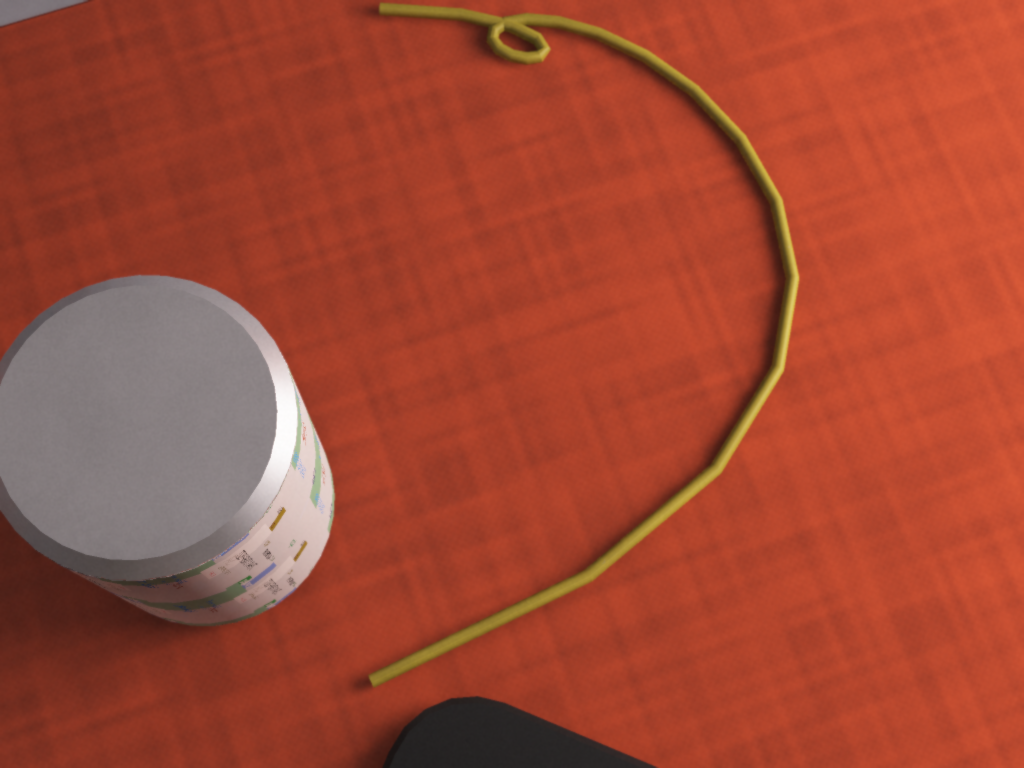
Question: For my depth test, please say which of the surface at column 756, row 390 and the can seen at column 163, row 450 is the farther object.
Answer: surface at column 756, row 390

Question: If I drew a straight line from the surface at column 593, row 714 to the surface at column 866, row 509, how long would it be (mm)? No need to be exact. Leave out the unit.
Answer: 106

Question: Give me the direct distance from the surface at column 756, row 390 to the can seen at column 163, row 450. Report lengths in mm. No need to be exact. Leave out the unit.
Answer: 199

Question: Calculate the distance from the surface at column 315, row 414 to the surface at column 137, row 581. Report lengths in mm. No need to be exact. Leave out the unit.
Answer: 126

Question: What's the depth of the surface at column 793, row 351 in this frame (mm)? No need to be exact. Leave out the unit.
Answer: 465

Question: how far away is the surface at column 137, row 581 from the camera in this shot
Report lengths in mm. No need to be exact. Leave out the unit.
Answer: 336

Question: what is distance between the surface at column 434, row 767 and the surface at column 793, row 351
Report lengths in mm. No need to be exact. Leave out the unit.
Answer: 171

